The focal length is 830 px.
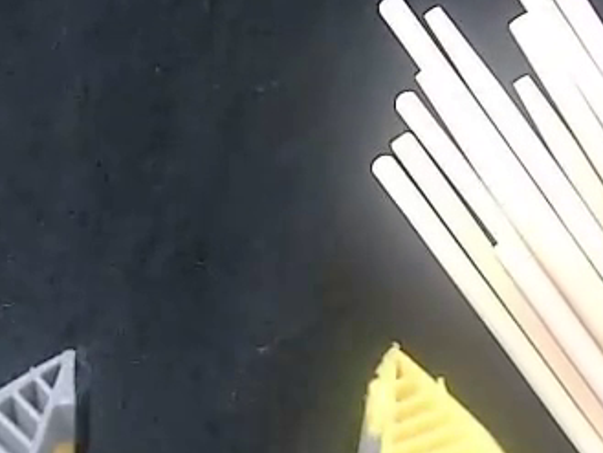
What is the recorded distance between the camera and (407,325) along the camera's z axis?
0.676ft

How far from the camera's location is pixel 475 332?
20.6cm

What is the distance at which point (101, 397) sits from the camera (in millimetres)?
204

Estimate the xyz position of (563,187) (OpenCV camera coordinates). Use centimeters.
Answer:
(6.0, -0.9, 20.7)

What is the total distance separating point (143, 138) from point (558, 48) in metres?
0.102

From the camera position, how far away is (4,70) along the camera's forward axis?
0.213 meters

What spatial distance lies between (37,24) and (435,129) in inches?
4.16

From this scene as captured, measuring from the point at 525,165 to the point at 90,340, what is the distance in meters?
0.113

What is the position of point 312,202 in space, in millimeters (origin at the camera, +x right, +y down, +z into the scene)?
(3, -6, 209)

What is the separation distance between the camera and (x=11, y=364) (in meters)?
0.205

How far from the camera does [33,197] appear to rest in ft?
0.688

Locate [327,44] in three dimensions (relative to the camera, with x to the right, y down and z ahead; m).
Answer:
(0.006, -0.045, 0.214)

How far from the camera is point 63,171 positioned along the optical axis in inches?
8.28

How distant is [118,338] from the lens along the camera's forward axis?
0.675 ft

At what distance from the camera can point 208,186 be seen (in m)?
0.210

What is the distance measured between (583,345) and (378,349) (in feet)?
0.148

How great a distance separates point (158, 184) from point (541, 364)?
0.101 meters

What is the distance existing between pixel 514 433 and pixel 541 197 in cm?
5.6
